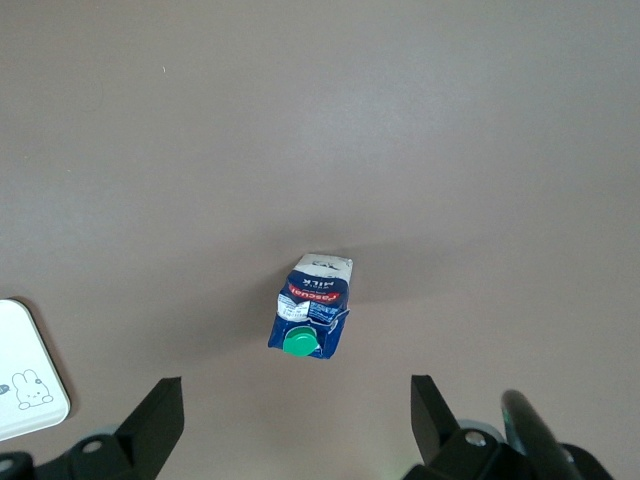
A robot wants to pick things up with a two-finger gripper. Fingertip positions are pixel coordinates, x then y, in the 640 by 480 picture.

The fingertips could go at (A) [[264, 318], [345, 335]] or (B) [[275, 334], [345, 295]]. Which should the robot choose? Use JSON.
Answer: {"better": "A", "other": "slips"}

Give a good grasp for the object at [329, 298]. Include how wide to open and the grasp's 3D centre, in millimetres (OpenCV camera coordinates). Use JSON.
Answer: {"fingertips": [[270, 314], [349, 323]], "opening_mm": 85, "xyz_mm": [-13, 83, 413]}

